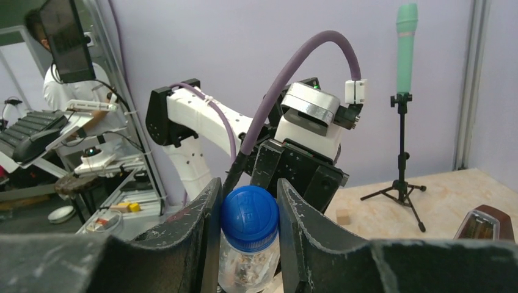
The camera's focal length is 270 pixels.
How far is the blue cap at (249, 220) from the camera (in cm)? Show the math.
Actual size ≈ 3.1 cm
Opposite edges: (249, 185), (249, 252)
Apparent size = 252 − 185 = 67 px
Distance = focal length × actual size / apparent size = 270 × 3.1 / 67 = 12.5 cm
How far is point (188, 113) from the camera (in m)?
0.444
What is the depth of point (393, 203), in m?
0.750
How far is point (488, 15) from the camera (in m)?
0.692
